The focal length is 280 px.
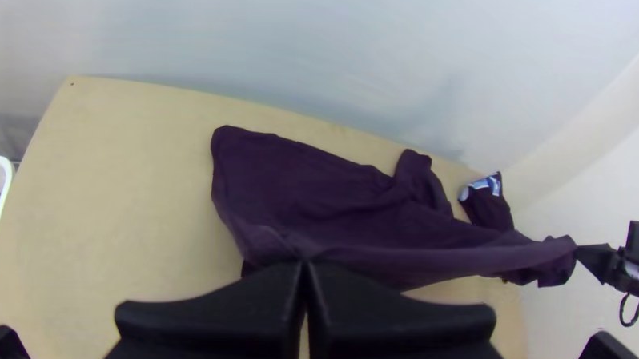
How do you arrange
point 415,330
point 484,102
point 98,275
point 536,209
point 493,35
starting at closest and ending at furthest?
1. point 415,330
2. point 98,275
3. point 493,35
4. point 484,102
5. point 536,209

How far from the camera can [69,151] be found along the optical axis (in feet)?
0.98

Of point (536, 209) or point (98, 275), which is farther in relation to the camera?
point (536, 209)

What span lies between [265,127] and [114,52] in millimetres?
335

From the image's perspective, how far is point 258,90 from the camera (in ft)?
1.75

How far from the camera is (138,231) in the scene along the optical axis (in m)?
0.31

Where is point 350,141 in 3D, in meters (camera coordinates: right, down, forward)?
(0.067, -0.083, 0.592)

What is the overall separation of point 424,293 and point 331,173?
0.956 ft

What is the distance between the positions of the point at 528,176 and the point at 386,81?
44.02 inches

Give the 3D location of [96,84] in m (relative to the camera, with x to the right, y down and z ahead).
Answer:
(-0.417, -0.189, 0.374)

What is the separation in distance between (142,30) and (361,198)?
0.50m

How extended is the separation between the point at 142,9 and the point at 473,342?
0.52 metres

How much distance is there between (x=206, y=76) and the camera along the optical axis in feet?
1.56

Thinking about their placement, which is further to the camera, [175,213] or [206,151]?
[206,151]

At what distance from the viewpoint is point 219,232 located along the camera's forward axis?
363 millimetres

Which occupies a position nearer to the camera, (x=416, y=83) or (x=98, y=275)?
(x=98, y=275)

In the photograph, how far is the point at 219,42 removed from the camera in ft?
1.38

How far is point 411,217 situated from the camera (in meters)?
0.53

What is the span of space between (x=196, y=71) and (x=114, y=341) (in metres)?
0.47

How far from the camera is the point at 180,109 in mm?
438

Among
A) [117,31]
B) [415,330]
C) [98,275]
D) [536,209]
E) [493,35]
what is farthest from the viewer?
[536,209]

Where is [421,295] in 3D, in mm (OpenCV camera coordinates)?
(195, 215, 462)

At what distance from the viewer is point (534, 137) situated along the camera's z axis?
82.5 centimetres
